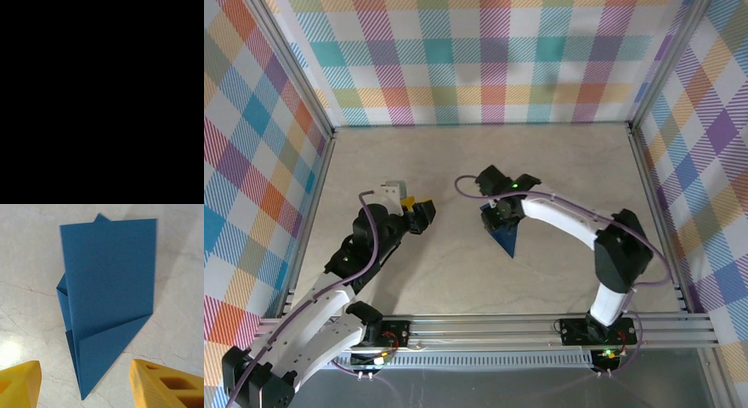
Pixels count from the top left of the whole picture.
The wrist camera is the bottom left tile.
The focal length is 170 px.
Along the camera's viewing axis, the dark-blue paper near (108, 280) is 159 mm out.
To fit around the dark-blue paper near (108, 280), the fingers should spread 104 mm.
In real life, the dark-blue paper near (108, 280) is about 165 mm long.
